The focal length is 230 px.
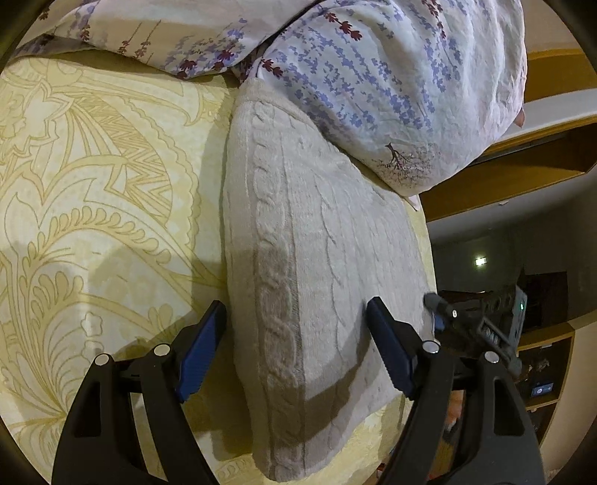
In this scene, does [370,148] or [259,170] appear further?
[370,148]

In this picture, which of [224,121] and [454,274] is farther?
[454,274]

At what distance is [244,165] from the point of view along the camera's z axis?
107 millimetres

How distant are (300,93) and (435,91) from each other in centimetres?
12.6

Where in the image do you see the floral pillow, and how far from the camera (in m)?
[392,82], 0.143 m

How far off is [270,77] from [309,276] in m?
0.145

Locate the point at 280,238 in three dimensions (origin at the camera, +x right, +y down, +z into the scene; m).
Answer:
(-0.007, -0.002, 0.097)

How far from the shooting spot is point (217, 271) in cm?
11.5

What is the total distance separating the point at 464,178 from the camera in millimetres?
1196

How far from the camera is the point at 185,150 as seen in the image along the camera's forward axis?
0.112 m

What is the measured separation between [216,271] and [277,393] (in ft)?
0.223

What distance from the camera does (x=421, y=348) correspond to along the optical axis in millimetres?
71

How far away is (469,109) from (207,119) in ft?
0.852

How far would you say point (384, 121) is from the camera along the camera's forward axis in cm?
18.0

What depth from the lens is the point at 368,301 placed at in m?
0.116

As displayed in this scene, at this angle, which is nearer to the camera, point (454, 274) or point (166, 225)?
point (166, 225)

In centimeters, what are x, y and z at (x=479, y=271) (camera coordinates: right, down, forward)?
(287.9, 45.7, 279.0)

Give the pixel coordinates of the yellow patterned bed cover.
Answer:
(93, 187)

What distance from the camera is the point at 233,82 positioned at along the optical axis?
154 mm
